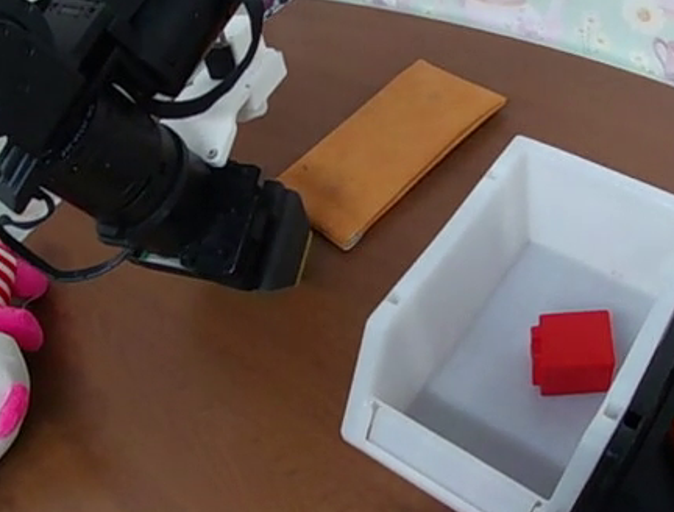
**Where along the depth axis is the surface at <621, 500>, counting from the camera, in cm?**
~28.4 centimetres

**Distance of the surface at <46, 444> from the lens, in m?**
~0.393 metres

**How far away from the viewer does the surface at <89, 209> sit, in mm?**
~290 millimetres

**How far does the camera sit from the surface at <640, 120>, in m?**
~0.442 metres

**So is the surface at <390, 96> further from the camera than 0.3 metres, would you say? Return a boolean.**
true

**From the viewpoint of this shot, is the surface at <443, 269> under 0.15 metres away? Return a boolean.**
false

